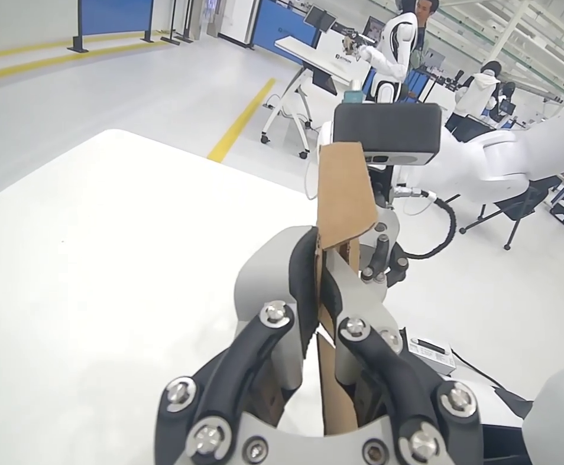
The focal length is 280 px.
the point at column 259, row 59 depth (from camera): 5.02 m.
the point at column 19, row 366 depth (from camera): 0.26 m.
the point at column 276, row 62 depth (from camera): 5.23 m.
the point at column 269, row 371 depth (from camera): 0.08 m.
